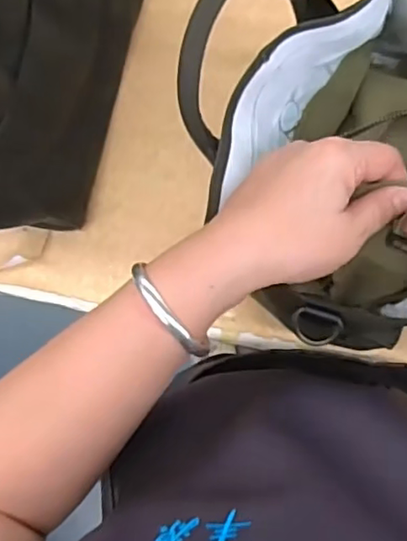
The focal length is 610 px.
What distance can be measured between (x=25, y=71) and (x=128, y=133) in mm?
137

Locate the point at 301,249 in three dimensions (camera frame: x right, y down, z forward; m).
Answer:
(0.047, -0.010, 0.295)

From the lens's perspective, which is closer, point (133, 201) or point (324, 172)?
point (324, 172)

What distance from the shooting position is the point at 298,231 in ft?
0.962

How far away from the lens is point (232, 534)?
221 millimetres

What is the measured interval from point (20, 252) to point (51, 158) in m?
0.112

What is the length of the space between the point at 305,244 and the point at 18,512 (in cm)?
18.5

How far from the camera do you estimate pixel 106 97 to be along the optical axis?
1.780 feet

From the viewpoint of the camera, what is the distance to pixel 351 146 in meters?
0.310

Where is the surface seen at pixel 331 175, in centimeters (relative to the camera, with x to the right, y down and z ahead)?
(6.3, -4.7, 30.1)

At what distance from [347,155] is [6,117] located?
24.2cm

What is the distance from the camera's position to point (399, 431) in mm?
300

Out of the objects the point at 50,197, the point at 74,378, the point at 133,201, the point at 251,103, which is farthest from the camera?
the point at 133,201

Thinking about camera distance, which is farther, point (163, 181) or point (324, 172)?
point (163, 181)

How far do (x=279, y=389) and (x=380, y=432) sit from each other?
0.242 feet

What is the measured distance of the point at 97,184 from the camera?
549 mm

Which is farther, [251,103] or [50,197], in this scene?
[50,197]

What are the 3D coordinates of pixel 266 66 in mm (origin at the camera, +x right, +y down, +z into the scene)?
(37, -120, 361)

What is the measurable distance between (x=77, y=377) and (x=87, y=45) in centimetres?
31.3

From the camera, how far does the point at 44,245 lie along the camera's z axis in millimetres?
552

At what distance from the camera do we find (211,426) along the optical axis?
1.064 feet

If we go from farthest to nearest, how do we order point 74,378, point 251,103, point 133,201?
point 133,201, point 251,103, point 74,378

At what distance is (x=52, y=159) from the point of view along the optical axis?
47.9cm
